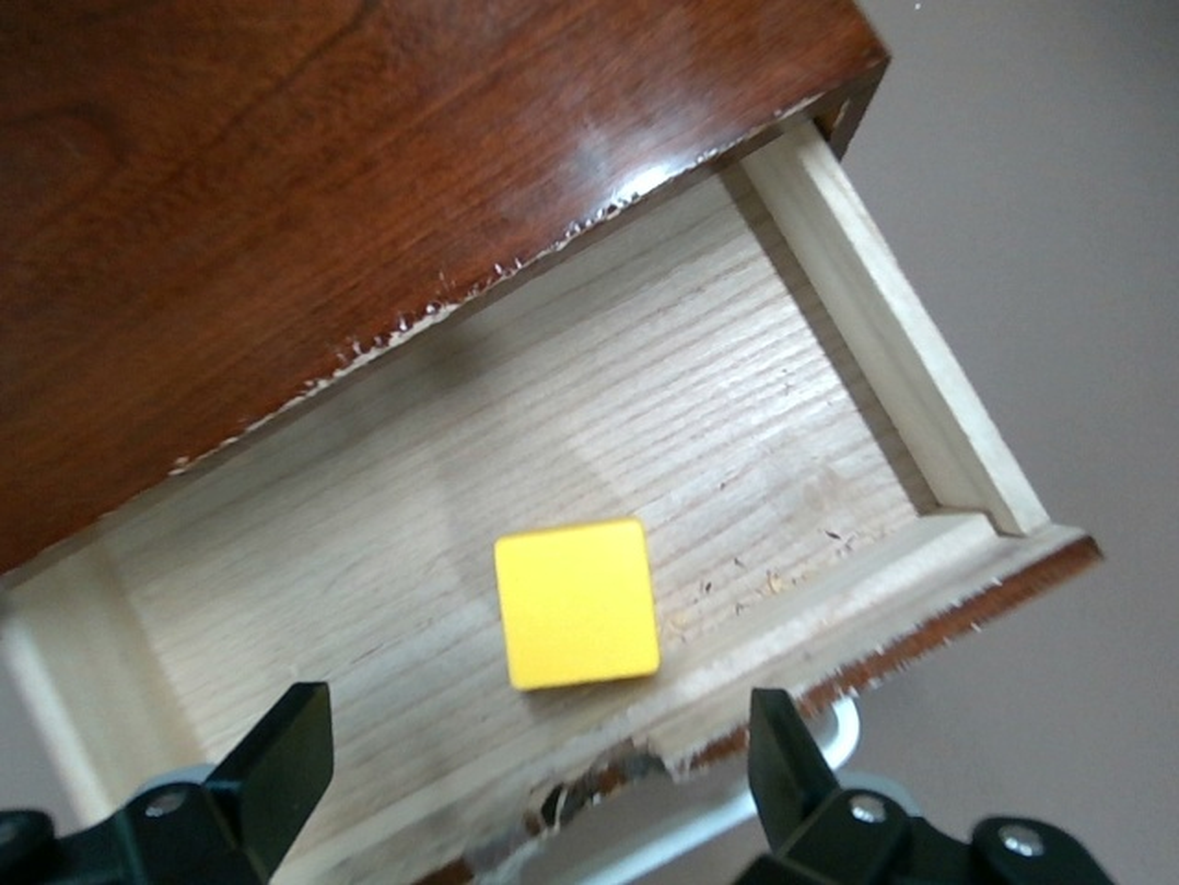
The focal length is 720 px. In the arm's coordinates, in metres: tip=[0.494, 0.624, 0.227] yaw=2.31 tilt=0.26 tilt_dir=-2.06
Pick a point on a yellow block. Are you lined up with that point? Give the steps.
Yellow block: pixel (575, 581)
Spot straight below the gripper: (576, 659)
Gap right in the image: about 0.000 m
Gap up in the image: about 0.025 m
Image right, in the arm's axes = (cos(yaw), sin(yaw)) = (cos(2.31), sin(2.31)) = (-0.674, 0.739)
Image up, in the arm's axes = (-sin(yaw), cos(yaw)) = (-0.739, -0.674)
Move = gap right * image right + gap up * image up = 0.000 * (-0.674, 0.739) + 0.025 * (-0.739, -0.674) = (-0.018, -0.017) m
Target = tip + move = (0.494, 0.624) + (-0.018, -0.017) = (0.476, 0.607) m
Distance to move = sqrt((-0.018)^2 + (-0.017)^2) = 0.025 m
Lined up (within 0.02 m)? 0.025 >= 0.02, so no
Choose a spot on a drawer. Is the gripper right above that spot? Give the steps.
Drawer: pixel (730, 373)
Spot straight below the gripper: (576, 659)
Gap right in the image: about 0.056 m
Gap up in the image: about 0.102 m
Image right, in the arm's axes = (cos(yaw), sin(yaw)) = (cos(2.31), sin(2.31)) = (-0.674, 0.739)
Image up, in the arm's axes = (-sin(yaw), cos(yaw)) = (-0.739, -0.674)
Move = gap right * image right + gap up * image up = 0.056 * (-0.674, 0.739) + 0.102 * (-0.739, -0.674) = (-0.113, -0.027) m
Target = tip + move = (0.494, 0.624) + (-0.113, -0.027) = (0.381, 0.597) m
Distance to move = sqrt((-0.113)^2 + (-0.027)^2) = 0.116 m
Lined up (within 0.02 m)? 0.116 >= 0.02, so no
